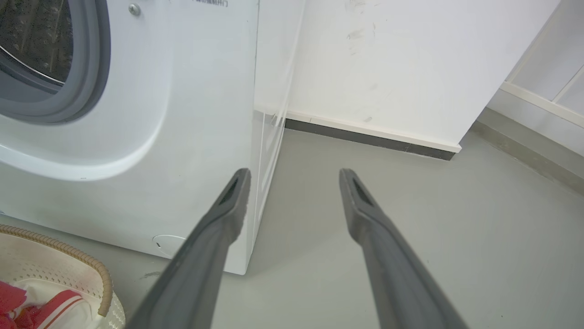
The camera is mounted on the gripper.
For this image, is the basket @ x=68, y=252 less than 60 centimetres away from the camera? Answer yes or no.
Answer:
yes
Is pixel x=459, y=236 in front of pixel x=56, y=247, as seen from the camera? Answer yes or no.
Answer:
no
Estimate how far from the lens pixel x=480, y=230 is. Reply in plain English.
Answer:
Roughly 65.8 centimetres.
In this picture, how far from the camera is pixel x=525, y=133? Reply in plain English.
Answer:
The camera is 110.2 centimetres from pixel x=525, y=133.
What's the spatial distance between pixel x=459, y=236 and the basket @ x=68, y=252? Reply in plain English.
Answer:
About 86.7 centimetres apart.
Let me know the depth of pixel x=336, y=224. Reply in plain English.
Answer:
I'd estimate 60.6 centimetres.
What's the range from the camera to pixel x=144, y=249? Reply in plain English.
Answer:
Approximately 43.2 centimetres.
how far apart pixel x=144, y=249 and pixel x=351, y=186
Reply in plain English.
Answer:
I'd say 48.6 centimetres.
